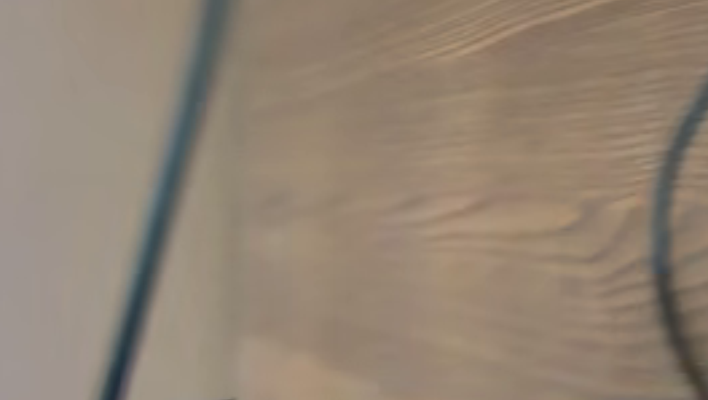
The depth gap between the spot at <325, 387> and the farther spot at <250, 97> is 7 inches.
The camera is separated from the spot at <320, 22> by 27 inches.
The spot at <71, 315> is at a depth of 31 inches.
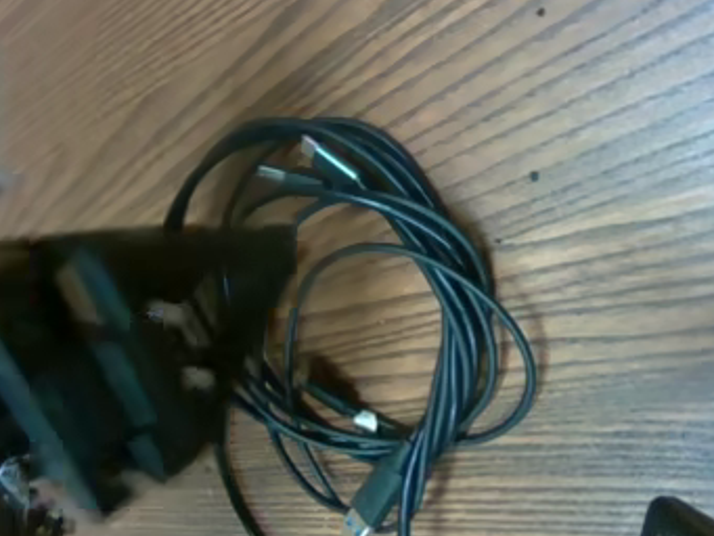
The camera is separated from the spot at <706, 505> by 8 inches.
The spot at <543, 231> is at a depth of 9 inches.
